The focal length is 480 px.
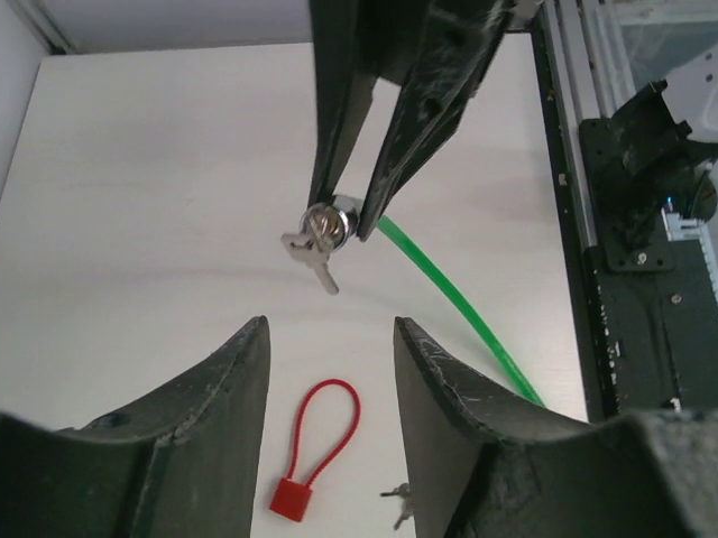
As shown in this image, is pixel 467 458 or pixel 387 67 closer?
pixel 467 458

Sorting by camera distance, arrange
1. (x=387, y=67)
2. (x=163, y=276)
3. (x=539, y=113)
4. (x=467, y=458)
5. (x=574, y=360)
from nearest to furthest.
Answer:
(x=467, y=458), (x=387, y=67), (x=574, y=360), (x=163, y=276), (x=539, y=113)

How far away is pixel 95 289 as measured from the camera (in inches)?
21.96

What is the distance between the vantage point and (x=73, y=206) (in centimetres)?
59.9

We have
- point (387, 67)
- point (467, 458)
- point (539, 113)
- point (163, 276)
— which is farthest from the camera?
point (539, 113)

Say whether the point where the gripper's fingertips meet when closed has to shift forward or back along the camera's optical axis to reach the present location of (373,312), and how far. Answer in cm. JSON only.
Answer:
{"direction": "forward", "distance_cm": 38.6}

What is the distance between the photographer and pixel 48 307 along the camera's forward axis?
0.55 metres

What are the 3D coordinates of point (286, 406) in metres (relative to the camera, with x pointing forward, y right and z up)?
(0.503, -0.077, -0.145)

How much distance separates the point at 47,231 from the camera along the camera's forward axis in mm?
589

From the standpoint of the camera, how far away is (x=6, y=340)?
1.773 feet

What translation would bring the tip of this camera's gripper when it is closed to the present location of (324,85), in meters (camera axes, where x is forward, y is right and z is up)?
(0.050, -0.006, 0.094)

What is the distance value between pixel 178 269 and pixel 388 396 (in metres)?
0.28

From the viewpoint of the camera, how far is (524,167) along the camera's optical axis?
23.30 inches

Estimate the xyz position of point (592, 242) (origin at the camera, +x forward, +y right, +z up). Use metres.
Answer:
(0.549, 0.261, 0.029)

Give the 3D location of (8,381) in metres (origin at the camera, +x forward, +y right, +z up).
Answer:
(0.523, -0.397, -0.128)

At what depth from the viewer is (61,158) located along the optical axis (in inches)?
24.64

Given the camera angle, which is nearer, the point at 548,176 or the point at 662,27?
the point at 548,176

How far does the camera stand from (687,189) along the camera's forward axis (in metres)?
0.57

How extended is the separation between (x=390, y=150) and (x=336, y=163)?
3.1cm

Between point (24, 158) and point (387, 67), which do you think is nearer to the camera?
point (387, 67)

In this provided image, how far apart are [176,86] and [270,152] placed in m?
0.18

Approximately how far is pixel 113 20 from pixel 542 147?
639 mm

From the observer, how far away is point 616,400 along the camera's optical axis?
1.610 ft

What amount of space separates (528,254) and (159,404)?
524mm

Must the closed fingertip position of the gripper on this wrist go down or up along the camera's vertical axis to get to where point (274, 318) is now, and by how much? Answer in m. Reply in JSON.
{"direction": "down", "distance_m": 0.038}

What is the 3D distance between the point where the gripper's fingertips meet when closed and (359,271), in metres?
0.40

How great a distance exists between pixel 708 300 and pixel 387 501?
39.3 cm
